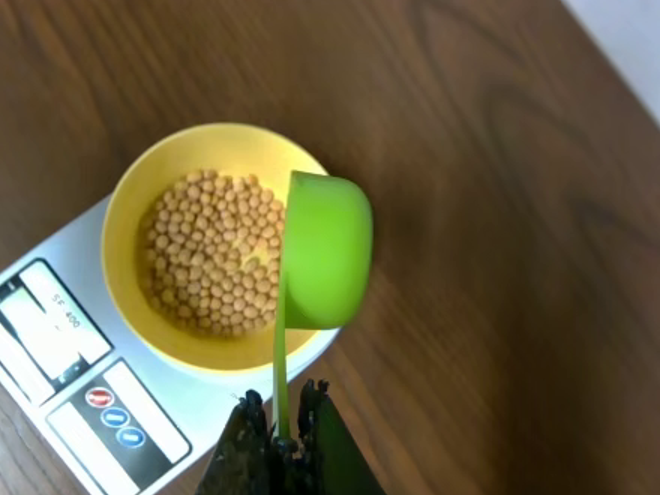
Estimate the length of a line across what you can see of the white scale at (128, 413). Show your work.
True size ~ 15.3 cm
Edge pixels: (33, 249), (200, 457)
Size in the image = sqrt((200 - 33)**2 + (457 - 249)**2) = 267 px
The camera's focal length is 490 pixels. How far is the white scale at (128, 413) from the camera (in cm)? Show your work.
Depth = focal length * true size / size in the image = 490 * 15.3 / 267 = 28.1 cm
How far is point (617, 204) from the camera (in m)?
0.37
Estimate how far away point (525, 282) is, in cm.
35.2
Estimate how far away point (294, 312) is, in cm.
12.0
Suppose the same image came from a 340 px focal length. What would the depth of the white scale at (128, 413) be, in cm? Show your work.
Depth = focal length * true size / size in the image = 340 * 15.3 / 267 = 19.5 cm
